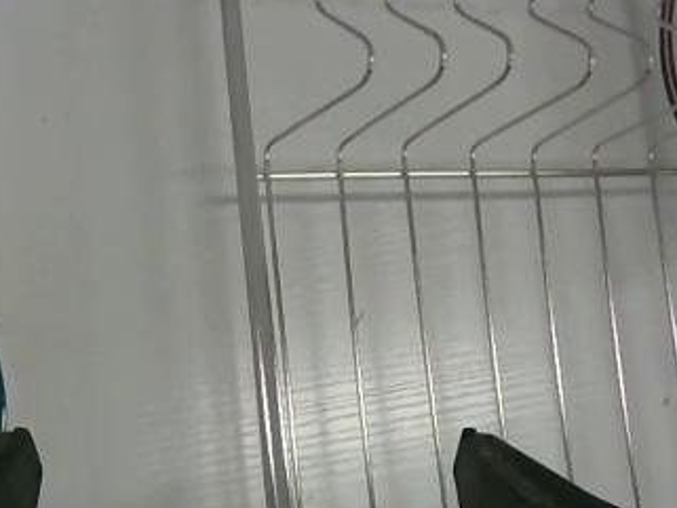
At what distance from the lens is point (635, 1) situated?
17.59 inches

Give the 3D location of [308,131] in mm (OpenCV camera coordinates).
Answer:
(-14, -53, 374)

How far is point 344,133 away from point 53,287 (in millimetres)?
145

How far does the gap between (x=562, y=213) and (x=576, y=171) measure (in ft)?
0.074

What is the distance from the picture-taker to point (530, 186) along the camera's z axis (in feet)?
1.316

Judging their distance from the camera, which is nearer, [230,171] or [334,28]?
[230,171]

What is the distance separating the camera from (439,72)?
39.5 centimetres

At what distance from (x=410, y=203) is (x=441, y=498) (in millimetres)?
131

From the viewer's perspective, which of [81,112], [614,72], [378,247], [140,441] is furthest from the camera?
[614,72]

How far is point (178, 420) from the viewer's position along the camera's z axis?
0.324 m

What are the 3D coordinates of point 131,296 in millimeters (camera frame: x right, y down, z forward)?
(-84, 17, 332)

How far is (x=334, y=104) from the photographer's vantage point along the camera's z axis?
0.361m

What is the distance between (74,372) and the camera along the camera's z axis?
0.317 metres

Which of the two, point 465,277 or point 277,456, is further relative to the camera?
point 465,277

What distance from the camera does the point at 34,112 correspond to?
34.0 centimetres

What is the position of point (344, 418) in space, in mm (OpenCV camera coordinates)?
(3, 69, 345)

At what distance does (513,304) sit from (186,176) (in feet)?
0.515

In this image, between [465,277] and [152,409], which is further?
[465,277]

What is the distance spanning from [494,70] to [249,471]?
8.76 inches

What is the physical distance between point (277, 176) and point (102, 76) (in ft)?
0.278

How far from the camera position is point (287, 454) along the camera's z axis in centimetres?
33.3

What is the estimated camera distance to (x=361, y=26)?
39.6 centimetres

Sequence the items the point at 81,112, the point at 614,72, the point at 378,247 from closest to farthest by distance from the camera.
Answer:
the point at 81,112
the point at 378,247
the point at 614,72
